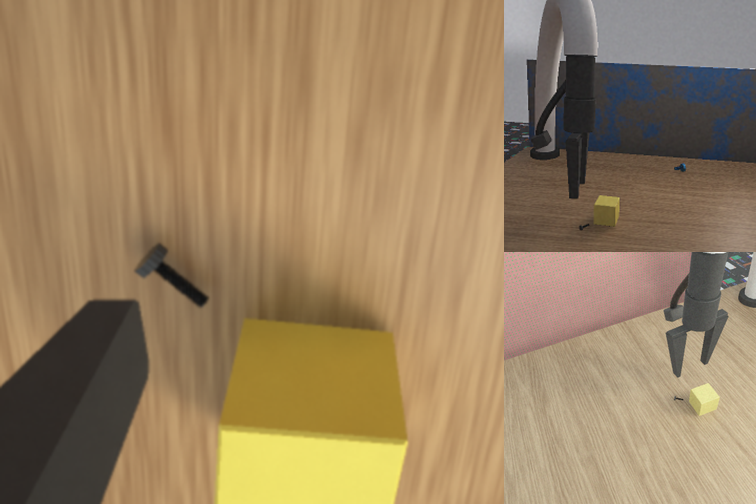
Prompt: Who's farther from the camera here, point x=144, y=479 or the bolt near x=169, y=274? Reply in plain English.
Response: Point x=144, y=479, by depth.

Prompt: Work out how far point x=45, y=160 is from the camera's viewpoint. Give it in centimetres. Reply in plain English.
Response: I'd say 16.2cm.

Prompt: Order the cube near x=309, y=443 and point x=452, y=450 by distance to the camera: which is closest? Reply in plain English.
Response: It looks like the cube near x=309, y=443 is nearer.

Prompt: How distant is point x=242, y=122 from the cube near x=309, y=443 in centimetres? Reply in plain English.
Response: I'd say 7.6cm.

